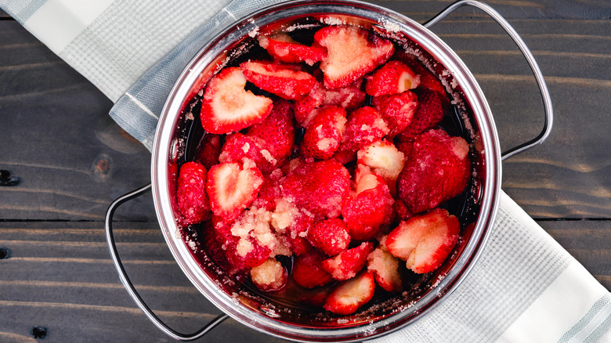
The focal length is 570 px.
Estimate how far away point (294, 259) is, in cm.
33.0
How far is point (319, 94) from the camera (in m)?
0.314
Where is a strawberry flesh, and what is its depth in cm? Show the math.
Pixel: (350, 53)
Edges: (320, 63), (393, 45)
Apparent size = sqrt((393 - 320)^2 + (63 - 45)^2) = 75 px
Physical size: about 4.0 cm
Distance from the camera = focal length * physical size / apparent size = 570 * 4.0 / 75 = 30.4 cm
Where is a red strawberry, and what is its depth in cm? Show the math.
Pixel: (434, 171)
Edges: (408, 210), (457, 137)
Apparent size = sqrt((457 - 408)^2 + (210 - 137)^2) = 88 px
Physical size: about 4.8 cm
Distance from the camera = focal length * physical size / apparent size = 570 * 4.8 / 88 = 31.1 cm
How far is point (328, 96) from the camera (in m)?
0.315
